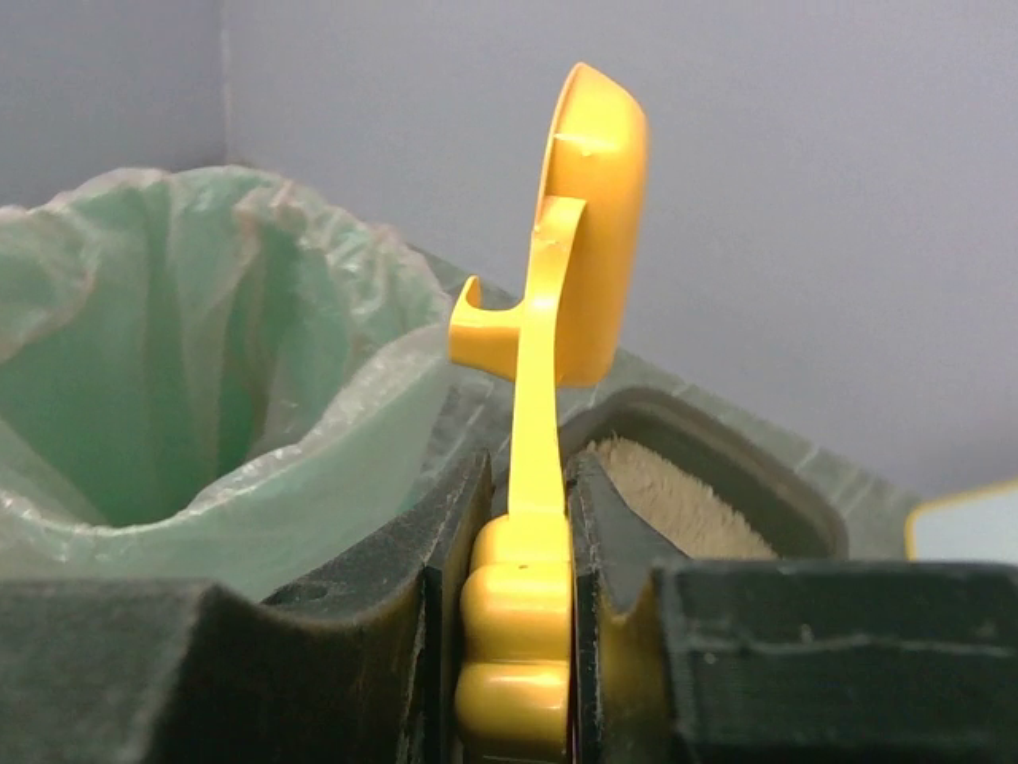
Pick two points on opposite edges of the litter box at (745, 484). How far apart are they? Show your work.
True span ≈ 23.6 cm
Opposite edges: (579, 414), (843, 526)
Span in the image = sqrt((843 - 579)^2 + (526 - 414)^2) = 287 px
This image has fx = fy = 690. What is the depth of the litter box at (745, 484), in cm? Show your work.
Depth = focal length * true span / span in the image = 690 * 23.6 / 287 = 56.7 cm
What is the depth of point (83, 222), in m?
0.353
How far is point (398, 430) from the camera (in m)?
0.319
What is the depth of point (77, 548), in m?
0.233
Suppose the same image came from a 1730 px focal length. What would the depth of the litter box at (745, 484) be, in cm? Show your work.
Depth = focal length * true span / span in the image = 1730 * 23.6 / 287 = 142.3 cm
